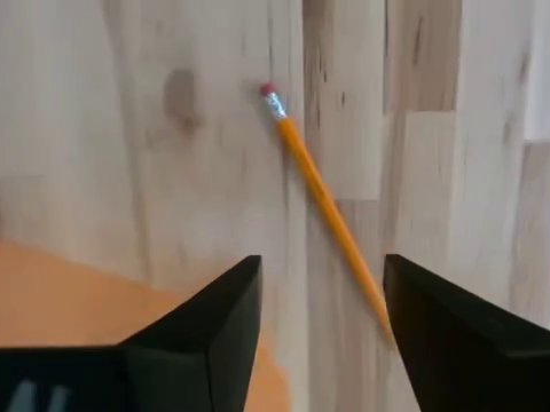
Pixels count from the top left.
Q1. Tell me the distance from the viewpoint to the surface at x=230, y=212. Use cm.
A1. 21.5cm.

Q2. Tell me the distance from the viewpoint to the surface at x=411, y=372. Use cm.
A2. 8.7cm.

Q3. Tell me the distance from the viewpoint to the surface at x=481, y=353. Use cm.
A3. 5.9cm.

